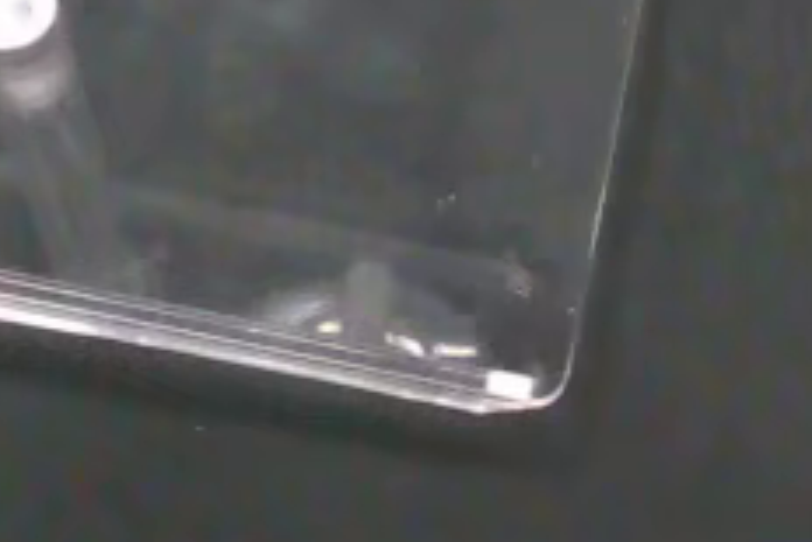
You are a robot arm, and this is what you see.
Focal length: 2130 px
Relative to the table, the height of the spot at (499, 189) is 0.0cm.
